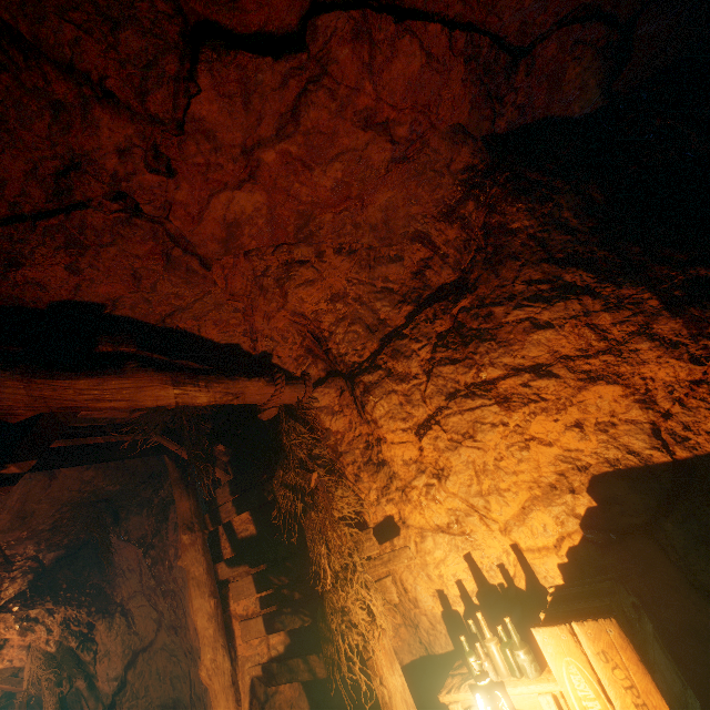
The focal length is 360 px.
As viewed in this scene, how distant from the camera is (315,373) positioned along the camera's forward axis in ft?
14.3

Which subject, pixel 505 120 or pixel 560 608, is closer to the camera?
pixel 560 608

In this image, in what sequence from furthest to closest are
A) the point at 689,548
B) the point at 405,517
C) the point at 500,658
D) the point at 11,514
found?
the point at 11,514, the point at 405,517, the point at 500,658, the point at 689,548

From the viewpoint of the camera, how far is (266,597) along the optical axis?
4637 mm

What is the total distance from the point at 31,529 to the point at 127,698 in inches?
159

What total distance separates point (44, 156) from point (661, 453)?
4517mm

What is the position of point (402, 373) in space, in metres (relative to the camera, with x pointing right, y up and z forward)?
(0.52, -0.20, 3.93)

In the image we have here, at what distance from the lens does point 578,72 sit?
274 centimetres

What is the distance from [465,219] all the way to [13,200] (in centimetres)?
331

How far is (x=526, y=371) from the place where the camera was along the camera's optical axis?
10.8 feet

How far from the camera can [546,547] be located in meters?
3.35

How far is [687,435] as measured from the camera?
267cm

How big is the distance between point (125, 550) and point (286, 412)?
5.82 metres

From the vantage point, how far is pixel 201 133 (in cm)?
205

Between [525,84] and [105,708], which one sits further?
[105,708]

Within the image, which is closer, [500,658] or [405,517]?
[500,658]

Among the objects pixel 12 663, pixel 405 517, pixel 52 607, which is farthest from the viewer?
pixel 12 663

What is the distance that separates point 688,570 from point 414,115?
3874mm

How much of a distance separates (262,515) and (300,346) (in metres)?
2.64

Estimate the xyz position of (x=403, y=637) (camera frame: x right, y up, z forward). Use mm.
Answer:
(572, -3349, 4211)

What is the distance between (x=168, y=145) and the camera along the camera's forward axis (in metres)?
2.07

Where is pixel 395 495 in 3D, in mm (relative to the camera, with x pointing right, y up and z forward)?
(452, -1568, 3967)

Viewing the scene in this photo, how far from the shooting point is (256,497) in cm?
489
